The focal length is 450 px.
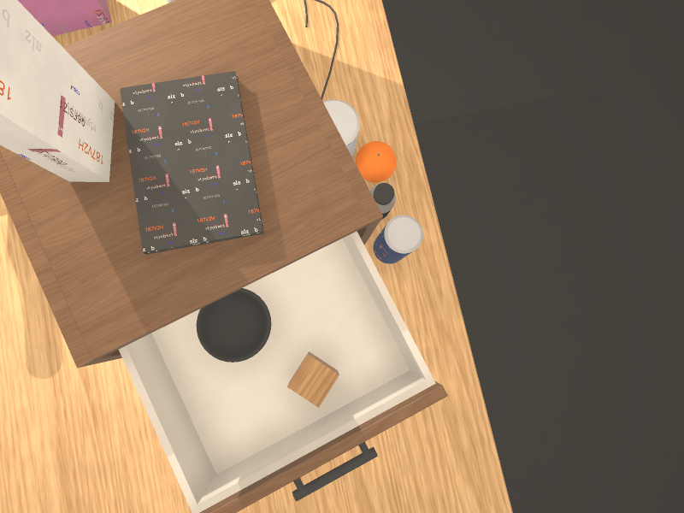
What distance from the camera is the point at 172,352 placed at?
55.4cm

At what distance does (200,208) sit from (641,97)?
73.99 inches

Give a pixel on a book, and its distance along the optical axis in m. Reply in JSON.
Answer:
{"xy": [191, 162], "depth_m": 0.449}

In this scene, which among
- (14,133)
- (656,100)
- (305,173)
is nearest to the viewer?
(14,133)

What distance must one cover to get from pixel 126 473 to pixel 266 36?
2.100 ft

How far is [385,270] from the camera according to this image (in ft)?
2.39

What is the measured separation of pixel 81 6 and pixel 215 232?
21.32 inches

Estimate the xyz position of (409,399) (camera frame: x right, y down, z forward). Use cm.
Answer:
(7.2, 15.1, 47.0)

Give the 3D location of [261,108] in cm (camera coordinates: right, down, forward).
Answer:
(-8.5, -15.7, 47.2)

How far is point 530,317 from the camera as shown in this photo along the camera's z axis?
5.146 feet

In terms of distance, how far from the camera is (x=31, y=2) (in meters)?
0.67

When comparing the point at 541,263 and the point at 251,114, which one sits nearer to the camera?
the point at 251,114

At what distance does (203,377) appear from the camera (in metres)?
0.55

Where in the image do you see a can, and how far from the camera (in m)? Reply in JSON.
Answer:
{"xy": [398, 239], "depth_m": 0.598}

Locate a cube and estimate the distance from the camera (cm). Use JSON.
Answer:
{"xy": [313, 380], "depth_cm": 51.6}

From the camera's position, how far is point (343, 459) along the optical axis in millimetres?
687

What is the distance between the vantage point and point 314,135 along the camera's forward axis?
0.47 meters

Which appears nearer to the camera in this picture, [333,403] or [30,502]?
[333,403]

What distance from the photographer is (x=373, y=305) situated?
57.4 centimetres

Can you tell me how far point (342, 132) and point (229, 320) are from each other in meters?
0.30

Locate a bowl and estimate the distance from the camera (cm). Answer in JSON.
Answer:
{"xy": [234, 326], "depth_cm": 55.8}
